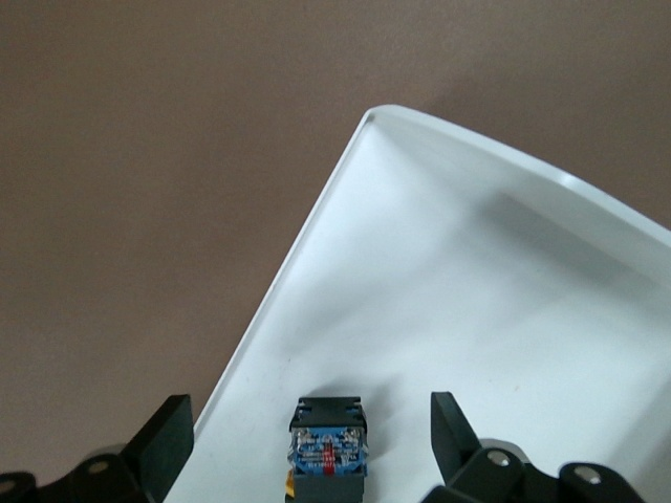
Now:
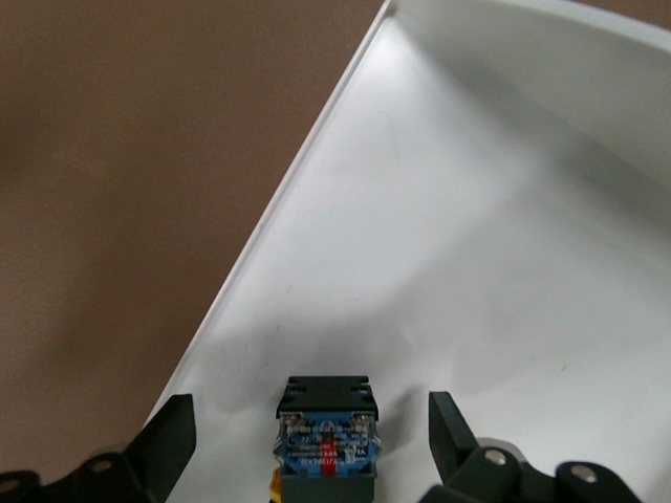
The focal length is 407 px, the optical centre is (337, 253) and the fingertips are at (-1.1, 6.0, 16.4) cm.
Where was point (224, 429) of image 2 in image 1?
[248, 441]
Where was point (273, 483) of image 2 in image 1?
[288, 481]
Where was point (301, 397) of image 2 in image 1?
[307, 416]
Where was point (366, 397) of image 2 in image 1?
[357, 416]
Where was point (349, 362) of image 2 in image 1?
[345, 386]
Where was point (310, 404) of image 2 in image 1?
[314, 421]
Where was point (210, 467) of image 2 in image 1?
[238, 470]
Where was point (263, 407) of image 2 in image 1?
[279, 423]
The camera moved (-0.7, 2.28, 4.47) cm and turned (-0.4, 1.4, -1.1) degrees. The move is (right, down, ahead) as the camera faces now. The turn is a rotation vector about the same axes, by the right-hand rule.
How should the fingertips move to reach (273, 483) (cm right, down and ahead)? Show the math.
Same point in image 1: (288, 481)
Lens distortion: small
Corrected for the turn = (288, 481) rotated by (0.4, -1.4, 1.1) degrees = (274, 477)
Disparity in y = 477 - 483 = -6 px, too small to triangulate
Estimated depth: about 14.9 cm
Right of the camera = (x - centre x) * depth / focal length = (273 - 337) * 14.9 / 407 = -2.3 cm
Down from the camera = (y - centre y) * depth / focal length = (483 - 253) * 14.9 / 407 = 8.4 cm
Offset = (right, down, depth) - fingertips = (-2.3, 8.4, 14.9) - (-1.1, 6.0, 16.4) = (-1.2, 2.4, -1.5) cm
Would closing now pinch that exact spot? no
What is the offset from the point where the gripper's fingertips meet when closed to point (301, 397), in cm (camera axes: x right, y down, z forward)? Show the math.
Same point in image 1: (307, 416)
Lens distortion: small
Corrected for the turn = (307, 416) rotated by (0.4, -1.4, 1.1) degrees = (294, 412)
Disparity in y = 412 - 397 = 15 px
Pixels from centre = 412 - 253 = 159 px
Depth = (focal length * move down - pixels from centre * move ahead) / disparity = (407 * 2.28 - 159 * 4.47) / 15 = (927.96 - 710.73) / 15 = 217.23 / 15 = 14.5 cm
Right of the camera = (x - centre x) * depth / focal length = (301 - 337) * 14.5 / 407 = -1.3 cm
Down from the camera = (y - centre y) * depth / focal length = (397 - 253) * 14.5 / 407 = 5.1 cm
Offset = (right, down, depth) - fingertips = (-1.3, 5.1, 14.5) - (-1.1, 6.0, 16.4) = (-0.2, -0.9, -1.9) cm
Would closing now pinch that exact spot? maybe
